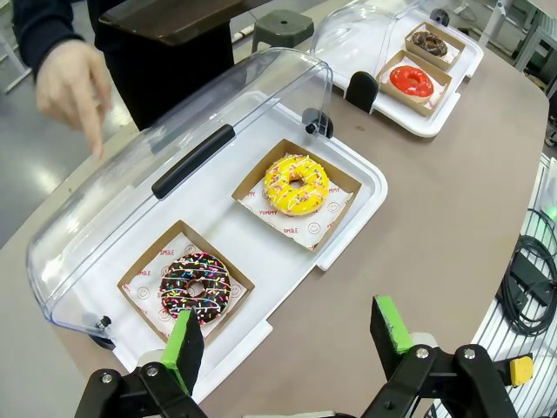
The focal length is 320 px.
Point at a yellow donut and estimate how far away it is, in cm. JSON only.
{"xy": [292, 200], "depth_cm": 43.2}
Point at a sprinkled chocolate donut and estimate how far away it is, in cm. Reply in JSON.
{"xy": [204, 269], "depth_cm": 38.3}
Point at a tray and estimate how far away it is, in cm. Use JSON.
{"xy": [224, 224], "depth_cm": 45.0}
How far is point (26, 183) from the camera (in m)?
1.582
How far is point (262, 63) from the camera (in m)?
0.335
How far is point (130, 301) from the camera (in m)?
0.379
